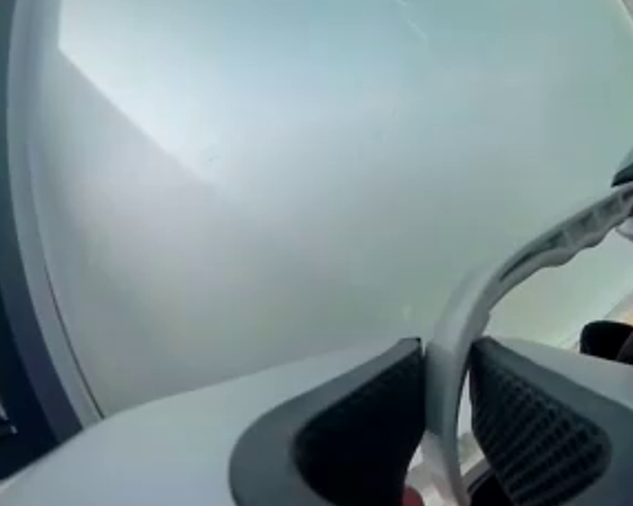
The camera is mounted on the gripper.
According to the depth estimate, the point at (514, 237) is 0.547 m from the camera.
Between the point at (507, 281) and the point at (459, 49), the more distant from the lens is the point at (459, 49).
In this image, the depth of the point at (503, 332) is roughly 0.546 m.
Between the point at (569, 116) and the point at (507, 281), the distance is 0.736 m.
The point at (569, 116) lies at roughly 0.552 m from the camera.
